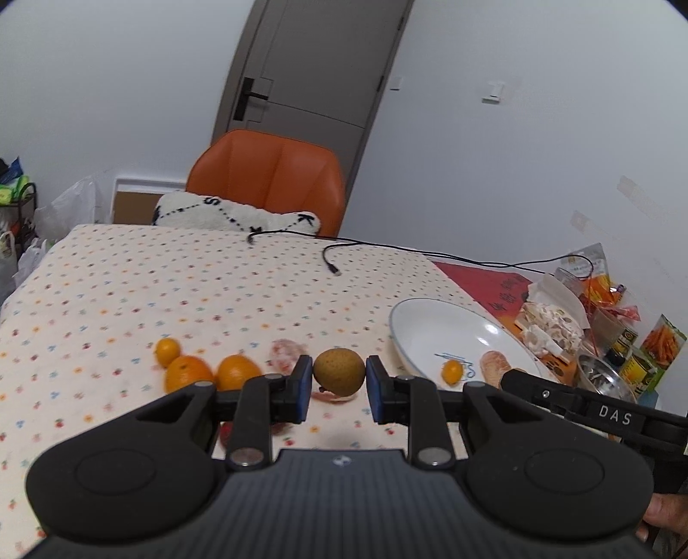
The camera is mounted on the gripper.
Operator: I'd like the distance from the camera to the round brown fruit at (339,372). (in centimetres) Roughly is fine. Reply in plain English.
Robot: Somewhere near 14 cm.
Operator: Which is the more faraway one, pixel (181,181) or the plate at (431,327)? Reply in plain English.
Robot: Pixel (181,181) is the farther one.
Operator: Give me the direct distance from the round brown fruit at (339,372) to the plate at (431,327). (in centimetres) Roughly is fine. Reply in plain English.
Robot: Roughly 28 cm.
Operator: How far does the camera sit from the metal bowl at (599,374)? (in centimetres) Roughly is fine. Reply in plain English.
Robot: I'd say 40 cm.
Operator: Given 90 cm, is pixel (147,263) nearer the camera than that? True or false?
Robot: true
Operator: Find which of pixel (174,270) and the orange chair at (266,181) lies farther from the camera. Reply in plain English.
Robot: The orange chair at (266,181), it's more distant.
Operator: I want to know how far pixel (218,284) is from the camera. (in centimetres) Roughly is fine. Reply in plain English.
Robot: That's 37 cm.
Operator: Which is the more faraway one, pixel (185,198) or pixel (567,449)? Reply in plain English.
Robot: Pixel (185,198).
